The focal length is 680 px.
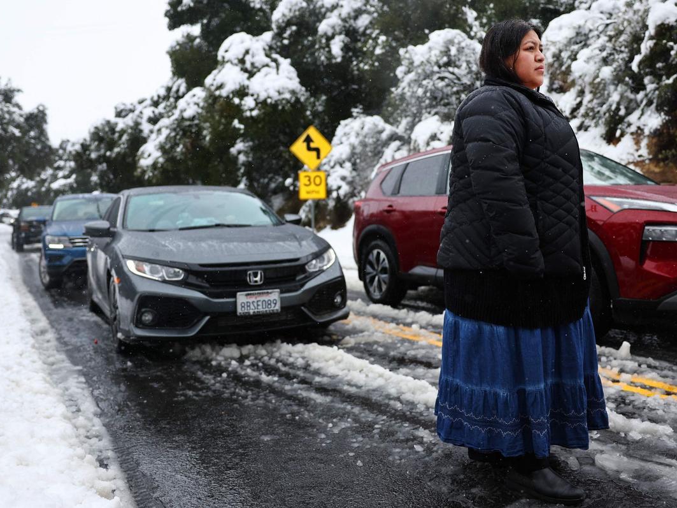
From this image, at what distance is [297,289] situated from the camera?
18.2ft

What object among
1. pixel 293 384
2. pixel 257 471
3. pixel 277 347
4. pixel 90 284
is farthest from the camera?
pixel 90 284

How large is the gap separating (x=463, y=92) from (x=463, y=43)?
1.18m

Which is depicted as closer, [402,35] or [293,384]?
[293,384]

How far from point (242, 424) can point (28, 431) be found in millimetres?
1141

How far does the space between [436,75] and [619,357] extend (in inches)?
501

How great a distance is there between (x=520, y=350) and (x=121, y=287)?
368 cm

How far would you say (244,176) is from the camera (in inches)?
990

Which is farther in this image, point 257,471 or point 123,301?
point 123,301

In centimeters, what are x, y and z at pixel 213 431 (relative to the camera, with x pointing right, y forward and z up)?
(-71, 380, -100)

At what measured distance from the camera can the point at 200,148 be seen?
26794 millimetres

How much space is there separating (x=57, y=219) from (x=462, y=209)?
415 inches

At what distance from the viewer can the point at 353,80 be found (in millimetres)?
24295

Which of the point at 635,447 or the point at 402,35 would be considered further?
the point at 402,35

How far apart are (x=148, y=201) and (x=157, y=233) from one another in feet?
2.77

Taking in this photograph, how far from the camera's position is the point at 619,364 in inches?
185

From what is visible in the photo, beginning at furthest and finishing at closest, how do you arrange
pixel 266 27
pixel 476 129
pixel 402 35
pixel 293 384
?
1. pixel 266 27
2. pixel 402 35
3. pixel 293 384
4. pixel 476 129

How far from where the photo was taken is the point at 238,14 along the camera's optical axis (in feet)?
110

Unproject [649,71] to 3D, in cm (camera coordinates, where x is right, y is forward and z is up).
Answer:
(502, 1100, 295)

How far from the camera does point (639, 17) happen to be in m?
11.6

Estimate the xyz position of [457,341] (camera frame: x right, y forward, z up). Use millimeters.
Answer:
(500, 2852, -369)

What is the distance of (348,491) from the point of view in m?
2.96

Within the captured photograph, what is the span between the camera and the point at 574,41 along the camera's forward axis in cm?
1357
